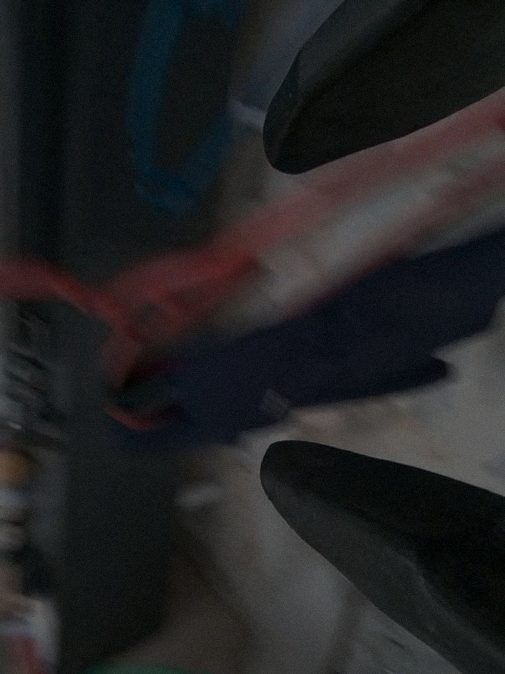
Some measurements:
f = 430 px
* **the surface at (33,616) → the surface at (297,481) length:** 1306 mm
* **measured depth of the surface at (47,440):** 891 mm
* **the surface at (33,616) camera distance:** 1055 mm
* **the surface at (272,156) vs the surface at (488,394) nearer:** The surface at (272,156)
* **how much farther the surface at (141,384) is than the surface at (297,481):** 141 mm
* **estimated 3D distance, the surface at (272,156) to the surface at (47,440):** 943 mm
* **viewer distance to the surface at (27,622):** 1085 mm
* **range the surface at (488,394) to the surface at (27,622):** 1219 mm
